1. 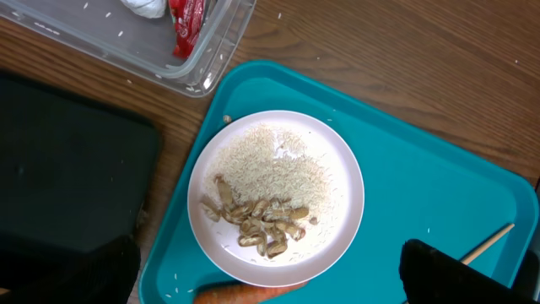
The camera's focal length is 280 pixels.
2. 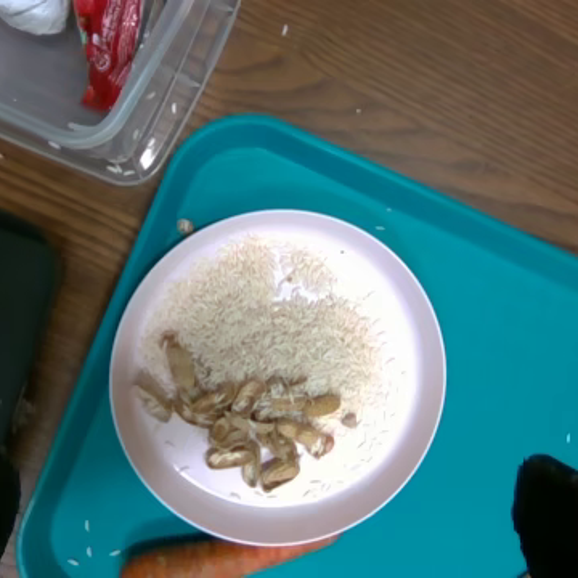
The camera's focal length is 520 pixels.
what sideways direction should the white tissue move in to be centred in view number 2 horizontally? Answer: Right
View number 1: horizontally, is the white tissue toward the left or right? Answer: Left
